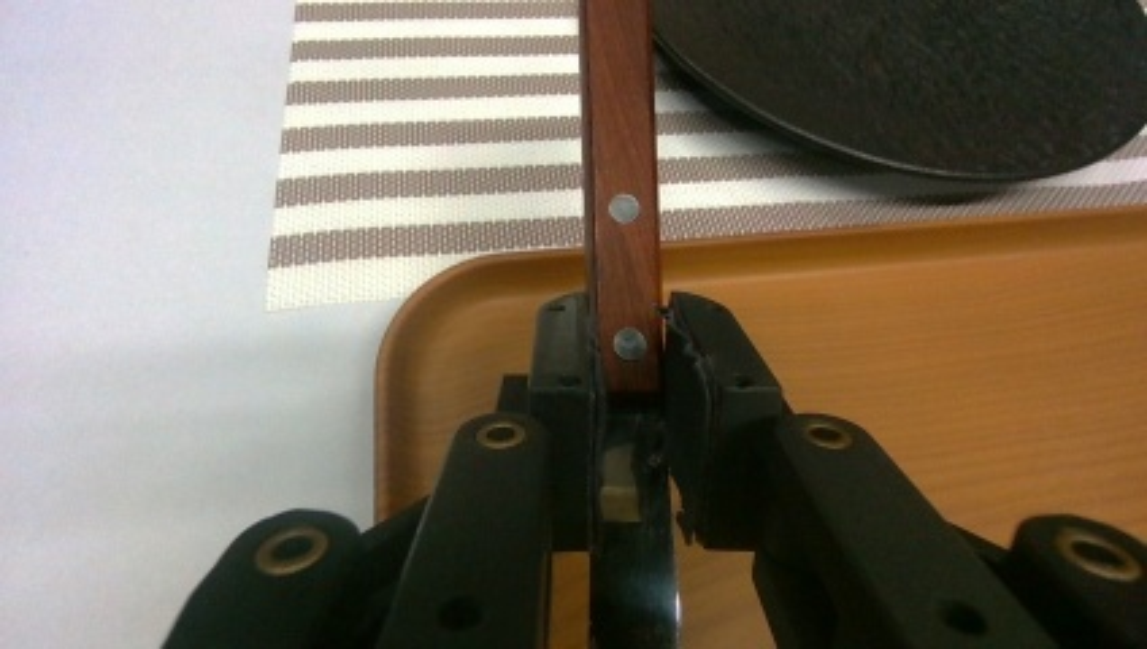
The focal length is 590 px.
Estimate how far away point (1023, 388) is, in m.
0.167
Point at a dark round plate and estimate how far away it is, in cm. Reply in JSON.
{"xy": [918, 68], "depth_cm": 22.5}
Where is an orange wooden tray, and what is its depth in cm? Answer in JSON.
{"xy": [948, 352], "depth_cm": 17.0}
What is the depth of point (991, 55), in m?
0.231
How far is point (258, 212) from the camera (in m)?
0.178
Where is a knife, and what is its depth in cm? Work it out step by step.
Position in the image: (620, 163)
Opposite edges: (587, 325), (660, 323)
Size in pixels = √((660 − 587)² + (325 − 323)²) = 73 px
Real size ≈ 1.1 cm
Distance from the camera = focal length × real size ÷ size in pixels = 590 × 1.1 ÷ 73 = 8.9 cm
